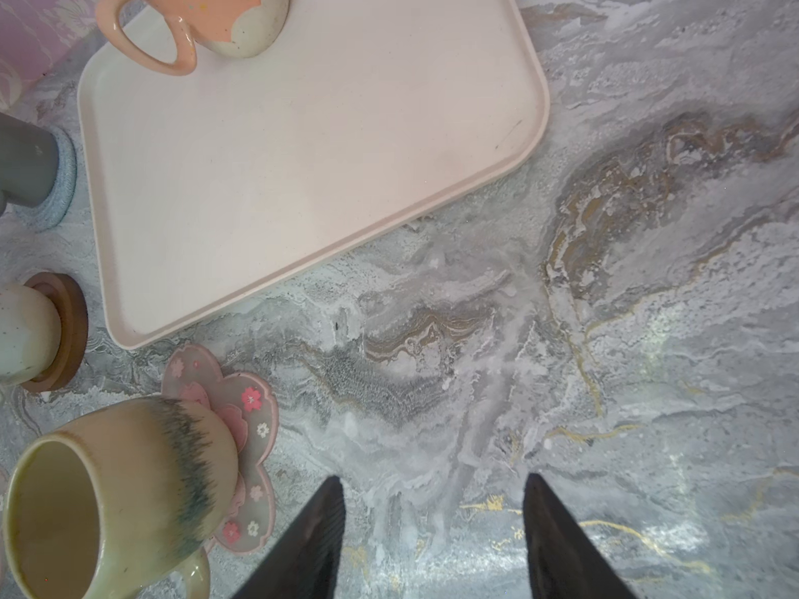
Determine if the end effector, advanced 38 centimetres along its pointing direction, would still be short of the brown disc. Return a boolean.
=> false
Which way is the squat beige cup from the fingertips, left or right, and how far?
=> Should be 15.2 centimetres to the left.
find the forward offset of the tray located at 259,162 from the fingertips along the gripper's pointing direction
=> Around 21.9 centimetres forward.
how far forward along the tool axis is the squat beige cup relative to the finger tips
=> 5.4 centimetres from the fingertips.
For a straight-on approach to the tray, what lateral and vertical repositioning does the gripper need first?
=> Approximately 12.8 centimetres to the left and 5.6 centimetres up.
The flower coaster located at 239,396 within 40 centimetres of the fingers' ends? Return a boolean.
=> true
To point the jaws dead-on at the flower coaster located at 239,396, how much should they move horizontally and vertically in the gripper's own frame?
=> The in-plane displacement from the gripper axis to the flower coaster located at 239,396 amounts to 14.0 centimetres to the left and 9.0 centimetres down.
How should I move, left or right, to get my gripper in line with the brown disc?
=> Left for the brown disc.
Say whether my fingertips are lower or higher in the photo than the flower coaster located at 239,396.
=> In the photo, the fingertips appear lower than the flower coaster located at 239,396.
